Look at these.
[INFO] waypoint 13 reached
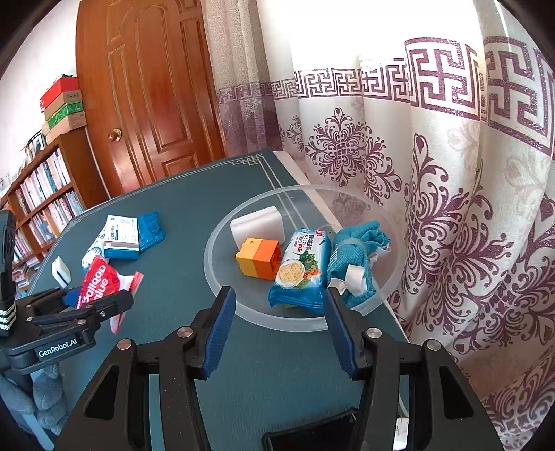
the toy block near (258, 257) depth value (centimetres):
21.9
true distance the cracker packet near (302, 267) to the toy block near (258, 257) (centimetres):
5.1
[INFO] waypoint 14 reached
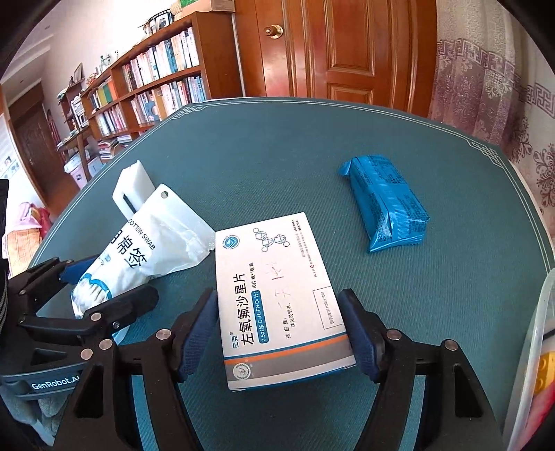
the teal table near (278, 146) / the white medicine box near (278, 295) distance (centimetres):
19.4
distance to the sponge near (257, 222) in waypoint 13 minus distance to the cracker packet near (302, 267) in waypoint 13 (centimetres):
5.1
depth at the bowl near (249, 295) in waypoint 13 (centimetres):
22.3
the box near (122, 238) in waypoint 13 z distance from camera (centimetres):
28.1
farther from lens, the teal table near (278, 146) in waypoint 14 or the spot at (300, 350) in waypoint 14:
teal table near (278, 146) in waypoint 14
